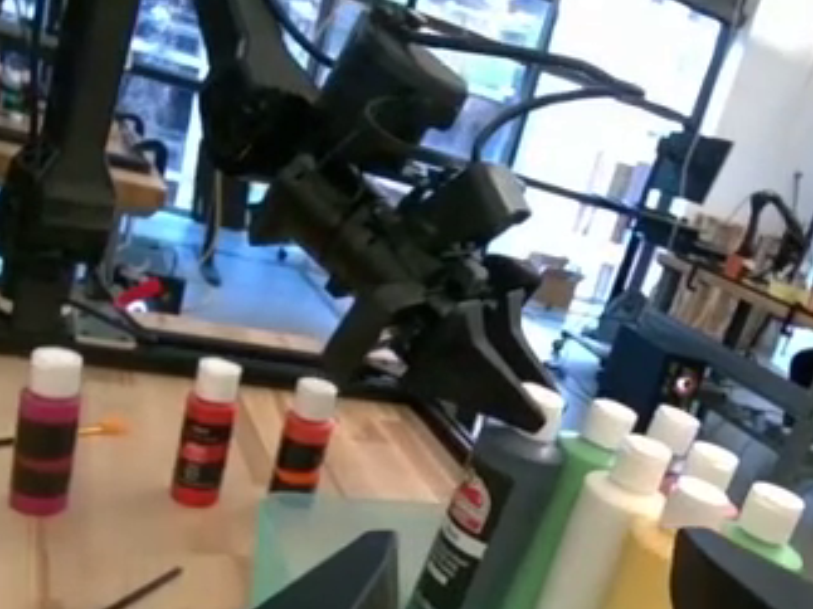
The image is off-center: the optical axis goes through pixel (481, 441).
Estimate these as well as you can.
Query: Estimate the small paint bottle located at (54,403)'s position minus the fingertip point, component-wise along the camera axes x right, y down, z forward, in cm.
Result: (-25.4, -3.3, 36.1)
